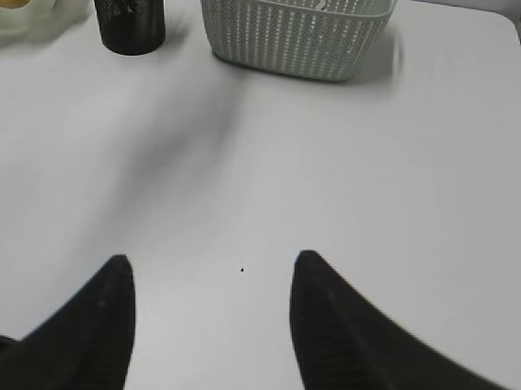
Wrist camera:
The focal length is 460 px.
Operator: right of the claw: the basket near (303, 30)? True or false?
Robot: true
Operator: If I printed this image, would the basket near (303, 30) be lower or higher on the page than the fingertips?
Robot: higher
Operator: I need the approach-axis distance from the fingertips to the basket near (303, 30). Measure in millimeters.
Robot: 378 mm
